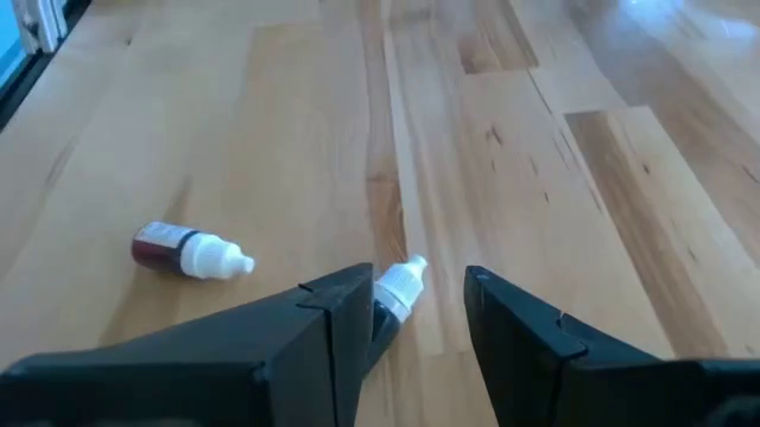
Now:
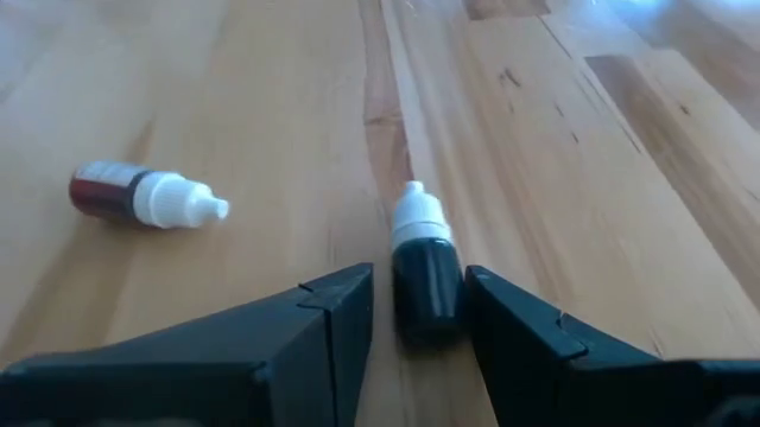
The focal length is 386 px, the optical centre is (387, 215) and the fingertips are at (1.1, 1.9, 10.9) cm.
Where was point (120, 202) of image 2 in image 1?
[171, 260]
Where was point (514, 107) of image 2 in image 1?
[496, 165]
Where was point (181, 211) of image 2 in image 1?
[217, 266]
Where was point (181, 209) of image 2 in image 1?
[217, 264]
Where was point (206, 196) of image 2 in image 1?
[236, 254]
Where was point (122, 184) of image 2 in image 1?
[173, 247]
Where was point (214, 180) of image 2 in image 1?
[242, 238]
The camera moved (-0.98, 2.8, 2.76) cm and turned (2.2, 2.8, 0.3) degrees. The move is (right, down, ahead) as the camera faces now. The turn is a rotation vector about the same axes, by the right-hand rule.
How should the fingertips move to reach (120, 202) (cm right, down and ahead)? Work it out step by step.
In image 1: (171, 260)
Lens distortion: small
With the camera's turn undone = (171, 260) rotated by (-2.2, -2.8, -0.3) degrees = (145, 278)
Shift in y = 278 − 202 = 76 px
Pixels from centre = 278 − 215 = 63 px
Depth = (focal length × move down − pixels from centre × move ahead) ÷ shift = (386 × 2.8 − 63 × 2.76) ÷ 76 = (1080.8 − 173.88) ÷ 76 = 906.92 ÷ 76 = 11.9 cm
Right of the camera = (x − centre x) × depth ÷ focal length = (120 − 387) × 11.9 ÷ 386 = -8.2 cm
Down from the camera = (y − centre y) × depth ÷ focal length = (202 − 215) × 11.9 ÷ 386 = -0.4 cm
Offset = (right, down, depth) − fingertips = (-8.2, -0.4, 11.9) − (1.1, 1.9, 10.9) = (-9.3, -2.3, 1.0) cm
Would closing now pinch that exact spot? no
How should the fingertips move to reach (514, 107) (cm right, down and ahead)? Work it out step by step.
In image 1: (496, 165)
Lens distortion: small
With the camera's turn undone = (496, 165) rotated by (-2.2, -2.8, -0.3) degrees = (475, 180)
Shift in y = 180 − 107 = 73 px
Pixels from centre = 180 − 215 = -35 px
Depth = (focal length × move down − pixels from centre × move ahead) ÷ shift = (386 × 2.8 − (-35) × 2.76) ÷ 73 = (1080.8 − (-96.6)) ÷ 73 = 1177.4 ÷ 73 = 16.1 cm
Right of the camera = (x − centre x) × depth ÷ focal length = (514 − 387) × 16.1 ÷ 386 = 5.3 cm
Down from the camera = (y − centre y) × depth ÷ focal length = (107 − 215) × 16.1 ÷ 386 = -4.5 cm
Offset = (right, down, depth) − fingertips = (5.3, -4.5, 16.1) − (1.1, 1.9, 10.9) = (4.2, -6.4, 5.2) cm
Would closing now pinch that exact spot? no
